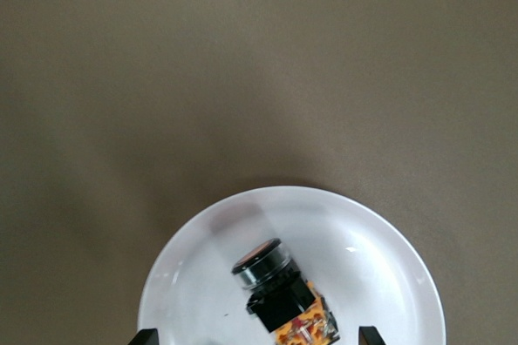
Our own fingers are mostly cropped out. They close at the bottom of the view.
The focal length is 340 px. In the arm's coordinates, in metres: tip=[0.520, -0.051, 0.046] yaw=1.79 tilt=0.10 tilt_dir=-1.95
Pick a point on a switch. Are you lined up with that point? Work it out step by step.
Switch: pixel (283, 305)
Where the gripper would land: (265, 314)
Offset right in the image ≈ 0.011 m
Offset up in the image ≈ 0.005 m
Image right, in the arm's axes = (cos(yaw), sin(yaw)) = (cos(1.79), sin(1.79)) = (-0.217, 0.976)
Image up, in the arm's axes = (-sin(yaw), cos(yaw)) = (-0.976, -0.217)
Move = offset right × image right + offset up × image up = 0.011 × (-0.217, 0.976) + 0.005 × (-0.976, -0.217) = (-0.007, 0.010) m
Target = tip + move = (0.520, -0.051) + (-0.007, 0.010) = (0.513, -0.041) m
Length of the move = √((-0.007)² + 0.010²) = 0.012 m
Lined up (within 0.02 m)? 0.012 < 0.02, so yes
